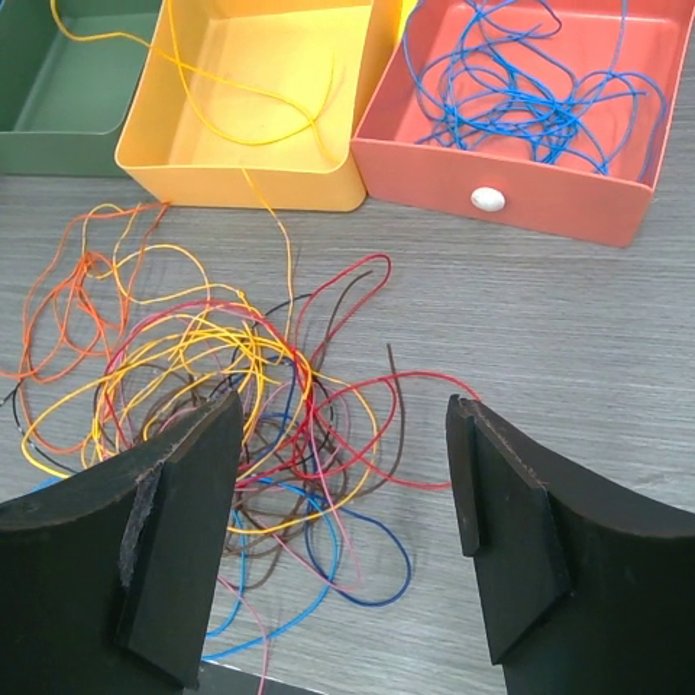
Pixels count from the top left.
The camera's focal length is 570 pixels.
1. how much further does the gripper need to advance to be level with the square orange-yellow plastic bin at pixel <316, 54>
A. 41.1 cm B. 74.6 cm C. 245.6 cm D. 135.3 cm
A
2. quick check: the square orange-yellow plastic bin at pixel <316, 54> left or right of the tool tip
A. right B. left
B
